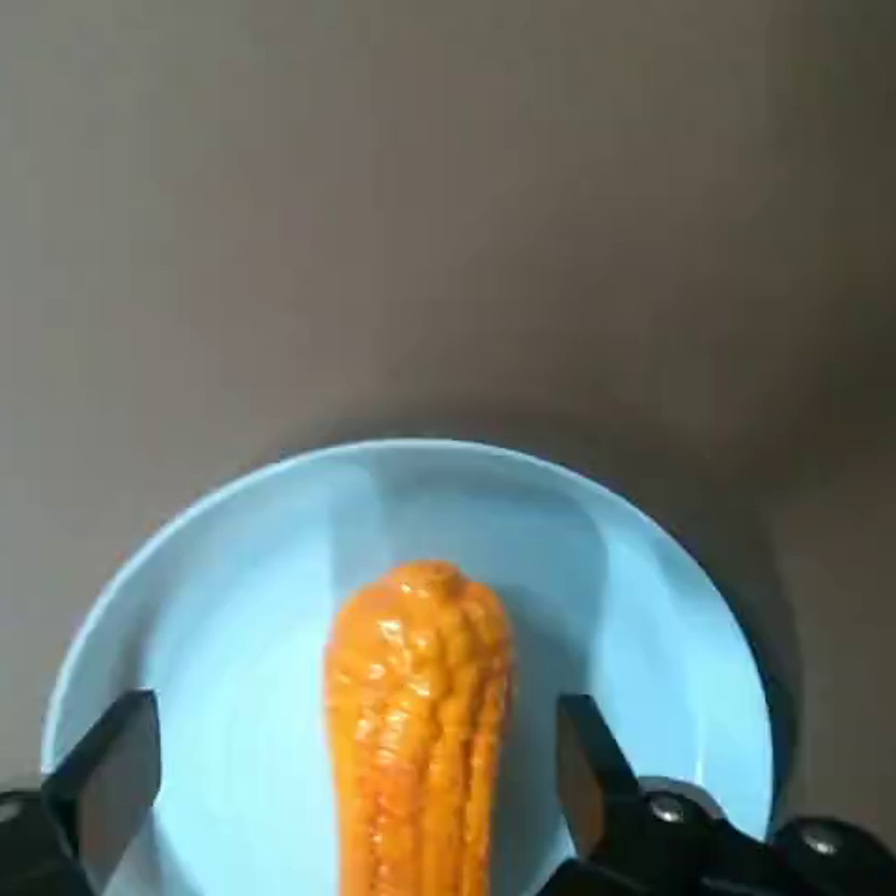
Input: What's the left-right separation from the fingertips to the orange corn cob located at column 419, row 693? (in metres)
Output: 0.012 metres to the right
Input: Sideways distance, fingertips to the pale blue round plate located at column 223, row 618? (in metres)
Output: 0.039 metres to the left
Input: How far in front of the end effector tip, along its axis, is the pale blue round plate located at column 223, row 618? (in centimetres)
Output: ~3.7 centimetres
